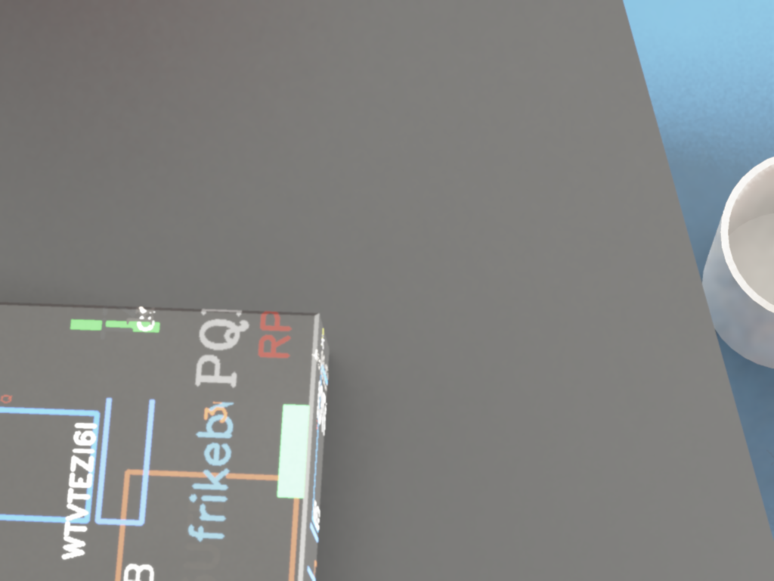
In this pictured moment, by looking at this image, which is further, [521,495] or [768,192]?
[768,192]

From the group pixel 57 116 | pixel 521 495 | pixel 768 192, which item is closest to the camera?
pixel 521 495

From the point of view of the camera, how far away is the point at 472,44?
43.8 centimetres

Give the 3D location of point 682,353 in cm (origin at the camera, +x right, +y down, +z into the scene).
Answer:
(6.2, 1.3, 41.5)

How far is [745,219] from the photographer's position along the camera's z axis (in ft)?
3.054

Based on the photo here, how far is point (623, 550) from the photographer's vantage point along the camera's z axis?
40.3 cm

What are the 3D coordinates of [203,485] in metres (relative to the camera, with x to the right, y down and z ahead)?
(-0.035, 0.038, 0.382)

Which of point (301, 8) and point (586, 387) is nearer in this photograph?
point (586, 387)

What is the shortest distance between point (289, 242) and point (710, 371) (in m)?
0.094

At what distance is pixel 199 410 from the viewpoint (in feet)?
1.269

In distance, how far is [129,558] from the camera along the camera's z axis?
379mm

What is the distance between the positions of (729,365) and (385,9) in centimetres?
51.5

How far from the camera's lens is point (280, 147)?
433 mm

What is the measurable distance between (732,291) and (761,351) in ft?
0.159

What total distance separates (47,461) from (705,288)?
0.578 m

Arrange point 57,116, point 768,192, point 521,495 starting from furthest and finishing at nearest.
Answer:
point 768,192 → point 57,116 → point 521,495

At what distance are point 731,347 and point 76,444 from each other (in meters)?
0.581

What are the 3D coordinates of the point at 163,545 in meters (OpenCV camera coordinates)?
(-0.043, 0.049, 0.379)

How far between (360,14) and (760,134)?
546 mm

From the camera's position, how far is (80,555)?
1.245 ft

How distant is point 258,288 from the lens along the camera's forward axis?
1.390 feet

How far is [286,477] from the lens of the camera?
1.253 feet

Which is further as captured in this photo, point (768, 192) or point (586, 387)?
point (768, 192)
